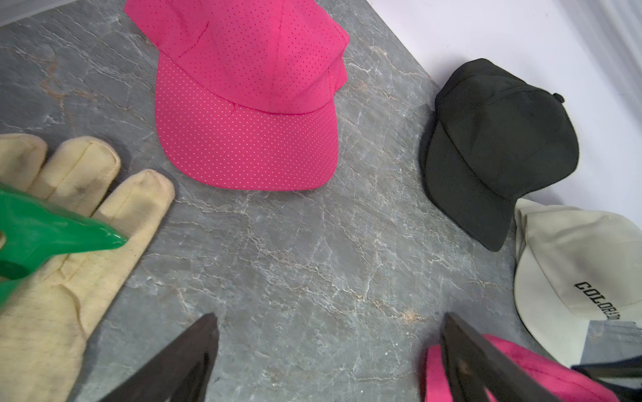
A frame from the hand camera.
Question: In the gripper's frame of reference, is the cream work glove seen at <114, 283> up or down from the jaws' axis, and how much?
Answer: Down 0.025 metres

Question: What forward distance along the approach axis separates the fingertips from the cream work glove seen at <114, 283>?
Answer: 0.046 metres

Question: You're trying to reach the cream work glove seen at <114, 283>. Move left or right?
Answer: Left

